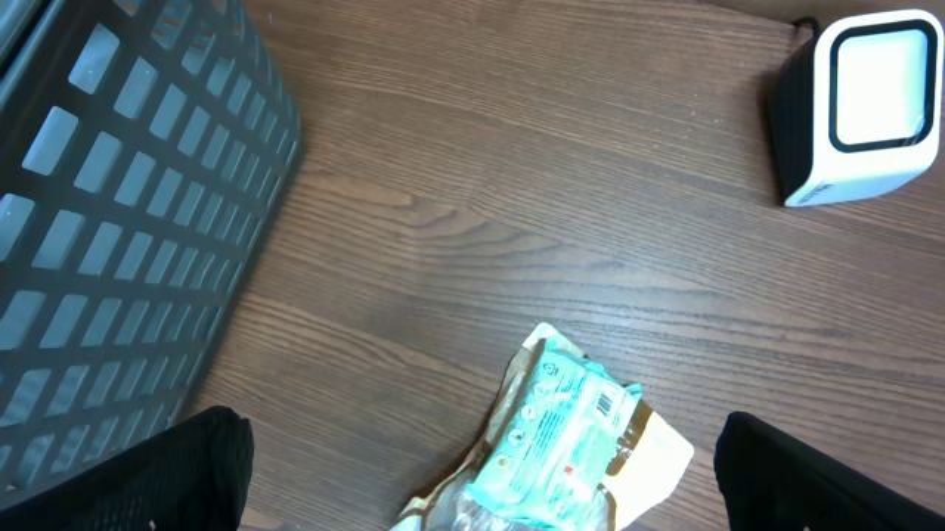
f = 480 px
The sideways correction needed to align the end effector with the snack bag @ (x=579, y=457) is 2.9 inches to the right.
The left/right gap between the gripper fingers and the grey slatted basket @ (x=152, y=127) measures 6.1 inches to the left.
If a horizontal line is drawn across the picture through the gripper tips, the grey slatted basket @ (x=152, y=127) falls above it.
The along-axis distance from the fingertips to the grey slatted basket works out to 6.4 inches.
